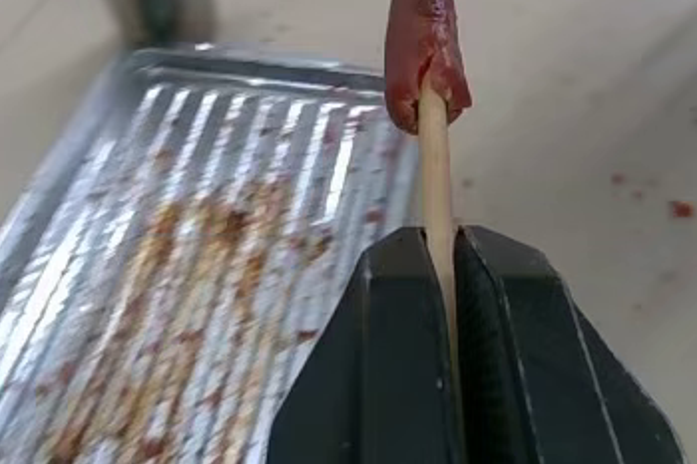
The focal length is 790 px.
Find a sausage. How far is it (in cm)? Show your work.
Pixel: (423, 12)
Edges: (389, 17), (455, 10)
Span in pixels = sqrt((455 - 389)^2 + (17 - 10)^2) = 66 px
Real span ≈ 1.2 cm
Depth = focal length * real span / span in pixels = 790 * 1.2 / 66 = 14.4 cm
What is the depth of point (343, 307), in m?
0.078
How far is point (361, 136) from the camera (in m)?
0.309
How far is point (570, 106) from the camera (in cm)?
32.1
